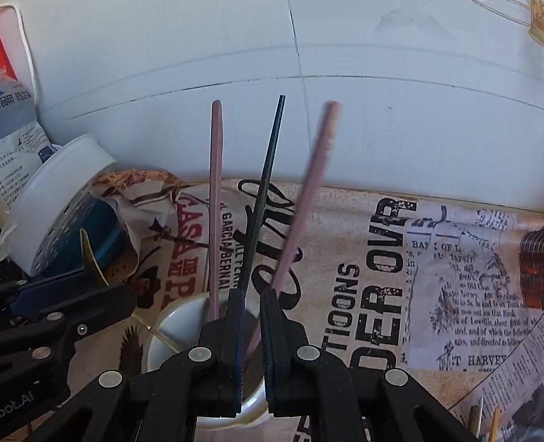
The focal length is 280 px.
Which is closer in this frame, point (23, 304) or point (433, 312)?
point (23, 304)

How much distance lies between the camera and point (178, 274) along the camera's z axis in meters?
0.31

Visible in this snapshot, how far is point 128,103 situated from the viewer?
28.6 cm

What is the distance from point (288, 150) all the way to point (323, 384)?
0.25 meters

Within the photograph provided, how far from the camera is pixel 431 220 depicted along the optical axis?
255 millimetres

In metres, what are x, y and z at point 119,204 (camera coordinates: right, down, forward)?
(-0.167, -0.019, 0.282)

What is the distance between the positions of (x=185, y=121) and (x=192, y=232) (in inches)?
5.52

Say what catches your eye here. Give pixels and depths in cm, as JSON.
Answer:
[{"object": "newspaper-print table cover", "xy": [430, 274], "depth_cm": 26.2}]

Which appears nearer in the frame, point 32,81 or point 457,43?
point 457,43

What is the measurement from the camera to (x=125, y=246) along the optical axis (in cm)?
31.8

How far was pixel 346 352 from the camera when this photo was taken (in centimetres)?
22.6

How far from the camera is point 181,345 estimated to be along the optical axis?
173 millimetres

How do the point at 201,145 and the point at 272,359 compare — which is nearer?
the point at 272,359

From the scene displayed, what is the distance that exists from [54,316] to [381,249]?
0.966 feet

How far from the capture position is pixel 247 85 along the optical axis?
0.25m

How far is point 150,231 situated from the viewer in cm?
35.4

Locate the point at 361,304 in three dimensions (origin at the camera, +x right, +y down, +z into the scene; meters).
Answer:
(0.086, 0.079, 0.254)

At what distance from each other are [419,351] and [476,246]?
151 millimetres
